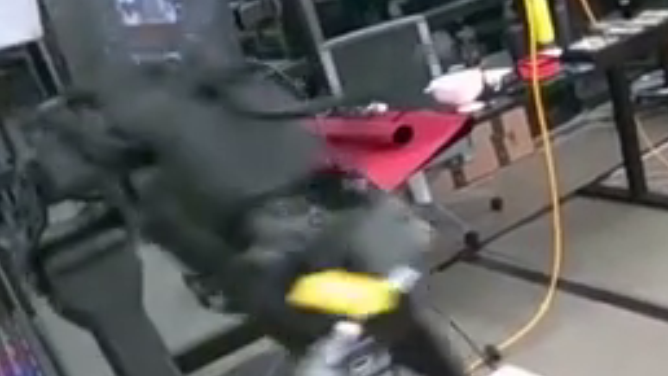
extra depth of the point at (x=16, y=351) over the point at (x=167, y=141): 3 feet
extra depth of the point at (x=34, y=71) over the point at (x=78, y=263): 10 feet
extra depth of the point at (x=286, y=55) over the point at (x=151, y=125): 11 feet
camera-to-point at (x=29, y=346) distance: 5 feet
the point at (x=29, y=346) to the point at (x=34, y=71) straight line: 8 feet
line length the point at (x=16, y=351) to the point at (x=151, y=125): 4 feet
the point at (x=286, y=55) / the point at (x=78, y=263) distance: 11 feet
